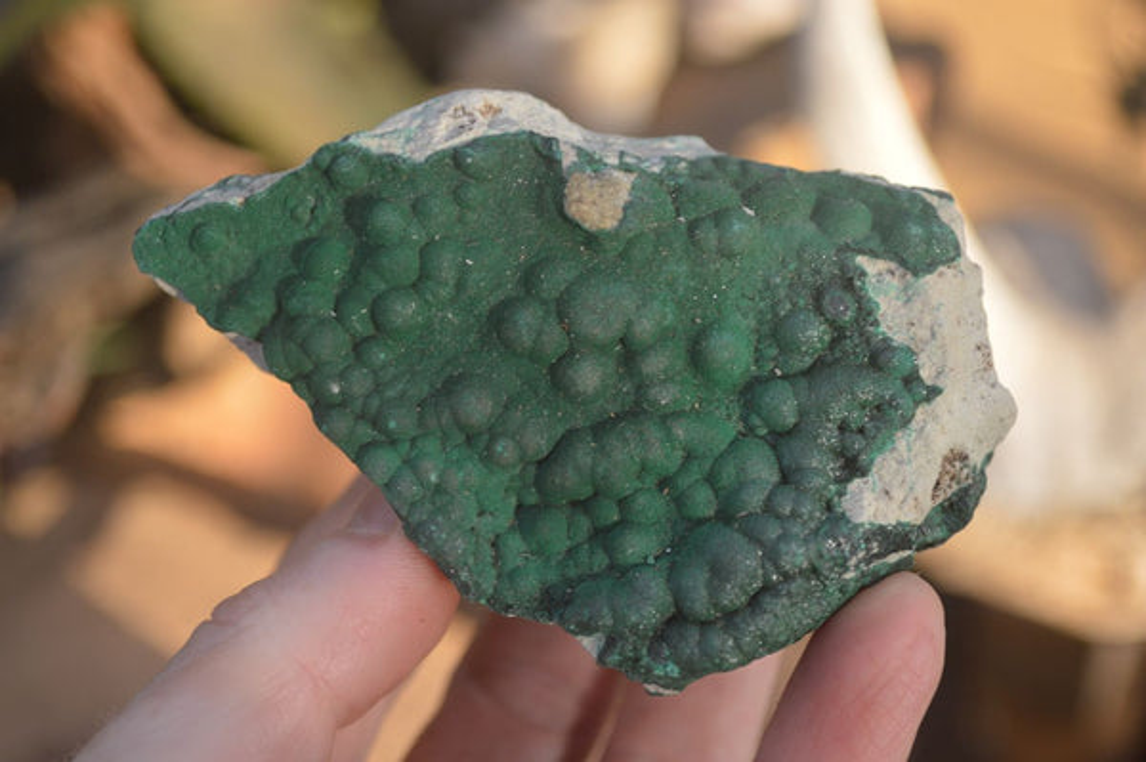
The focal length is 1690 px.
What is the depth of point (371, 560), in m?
0.194
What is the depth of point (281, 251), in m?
0.196
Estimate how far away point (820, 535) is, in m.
0.184
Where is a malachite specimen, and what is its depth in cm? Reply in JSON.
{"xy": [617, 367], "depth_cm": 19.2}
